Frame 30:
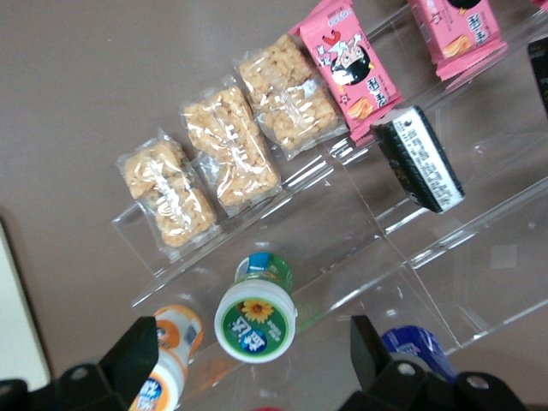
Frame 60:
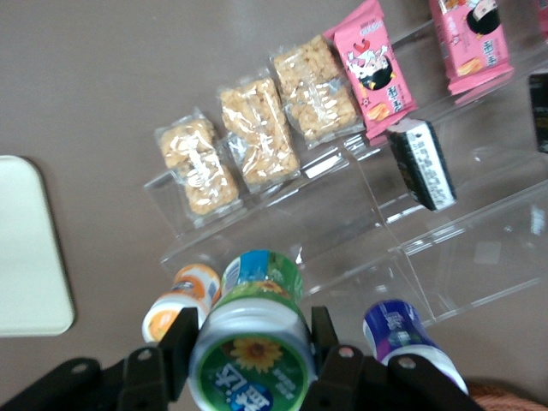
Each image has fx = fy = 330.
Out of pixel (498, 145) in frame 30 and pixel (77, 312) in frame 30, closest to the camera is pixel (498, 145) in frame 30.
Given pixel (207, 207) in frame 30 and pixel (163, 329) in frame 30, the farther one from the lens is pixel (207, 207) in frame 30.
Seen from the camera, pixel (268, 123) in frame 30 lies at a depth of 32.0 cm.
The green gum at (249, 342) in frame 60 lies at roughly 13.2 cm from the camera.
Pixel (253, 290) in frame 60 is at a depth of 15.5 cm.
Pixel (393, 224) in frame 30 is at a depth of 37.3 cm.
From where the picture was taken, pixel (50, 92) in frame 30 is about 36.7 cm away.
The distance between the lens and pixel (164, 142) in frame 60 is 37.2 cm.
